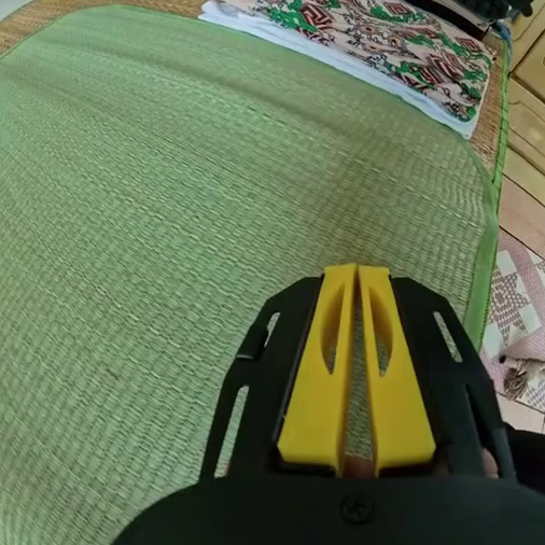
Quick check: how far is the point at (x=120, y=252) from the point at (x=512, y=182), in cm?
approximately 146.0 cm
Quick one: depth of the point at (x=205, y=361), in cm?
approximately 13.9 cm
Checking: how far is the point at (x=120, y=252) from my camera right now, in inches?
approximately 6.4 in
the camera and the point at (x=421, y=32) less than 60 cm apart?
yes
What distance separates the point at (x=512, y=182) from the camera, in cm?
approximately 101.8 cm
